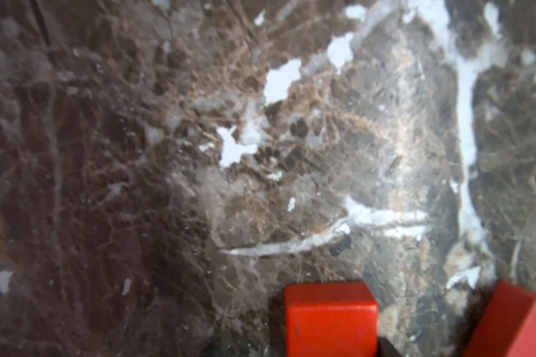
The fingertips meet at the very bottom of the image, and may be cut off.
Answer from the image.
How far across, left or right, is the red block located at (534, 341) from the jaws? No need to be exact.
Right by 8 centimeters
How far away from the viewer does the red block located at (534, 341) sit? No need to be exact.
About 9 centimeters
in my own camera frame should I move up or down so I'm pointing straight at the red block located at (534, 341)
Up
